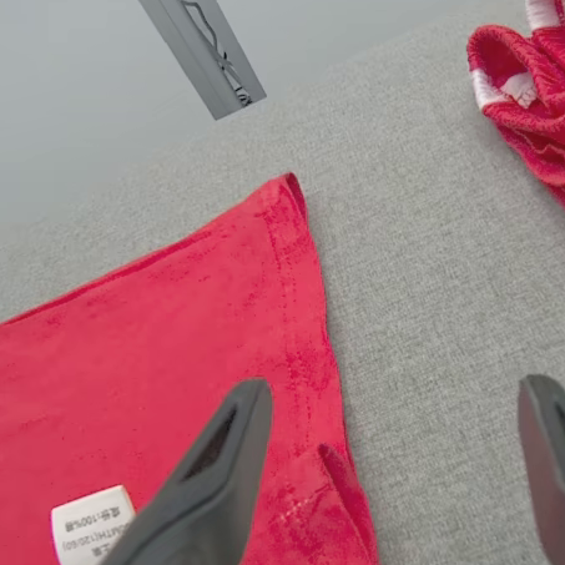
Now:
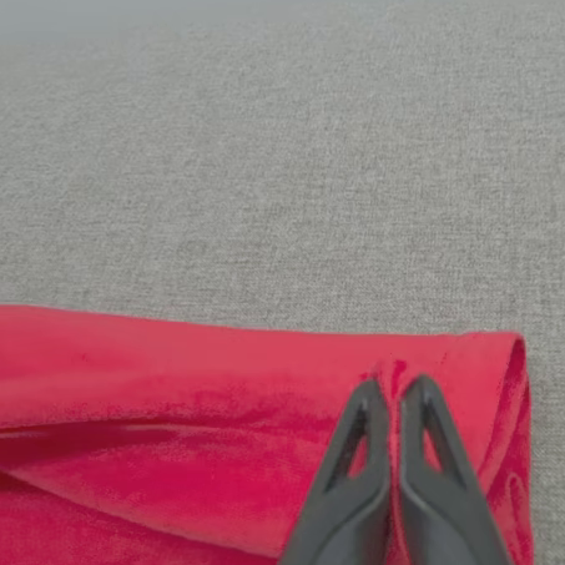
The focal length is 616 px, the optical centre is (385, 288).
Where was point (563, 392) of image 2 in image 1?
[368, 366]
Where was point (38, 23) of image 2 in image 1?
out of view
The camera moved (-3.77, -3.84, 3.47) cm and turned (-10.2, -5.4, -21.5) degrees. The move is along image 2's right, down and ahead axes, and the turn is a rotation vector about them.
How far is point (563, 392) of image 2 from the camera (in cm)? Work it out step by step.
Same point in image 1: (368, 366)
Lens distortion: small
With the camera's turn undone = (368, 366) rotated by (10.2, 5.4, 21.5) degrees = (418, 258)
Disparity in x = 418 - 563 = -145 px
Pixels from centre = 418 - 385 = 33 px
Depth = (focal length · move right - pixels from centre · move ahead) / disparity = (616 · (-3.77) - 33 · 3.47) / (-145) = (-2322.32 - 114.51) / (-145) = -2436.83 / (-145) = 16.8 cm
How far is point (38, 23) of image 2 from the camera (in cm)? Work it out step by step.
Same point in image 1: out of view, so can't triangulate
Depth ≈ 68.6 cm
